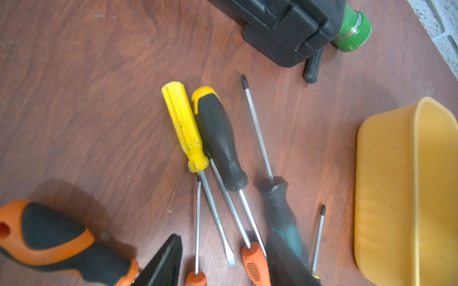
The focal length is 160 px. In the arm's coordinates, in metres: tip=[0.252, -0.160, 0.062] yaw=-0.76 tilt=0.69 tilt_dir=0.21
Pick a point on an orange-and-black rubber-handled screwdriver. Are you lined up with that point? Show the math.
Orange-and-black rubber-handled screwdriver: pixel (45, 239)
Going straight down, the gripper lands at: (200, 210)
Offset right in the picture ≈ -0.091 m
Offset up in the picture ≈ 0.003 m
Picture right, in the arm's axes = (cos(yaw), sin(yaw)) = (cos(-0.76), sin(-0.76)) = (0.725, -0.689)
Picture up, in the arm's axes = (-sin(yaw), cos(yaw)) = (0.689, 0.725)
Move = offset right · picture right + offset up · picture up = -0.091 · (0.725, -0.689) + 0.003 · (0.689, 0.725) = (-0.064, 0.065) m
Target = tip + move = (0.252, -0.160) + (-0.064, 0.065) = (0.188, -0.095) m
Length of the move = √((-0.064)² + 0.065²) = 0.091 m
Lined up (within 0.02 m)? 0.091 ≥ 0.02, so no
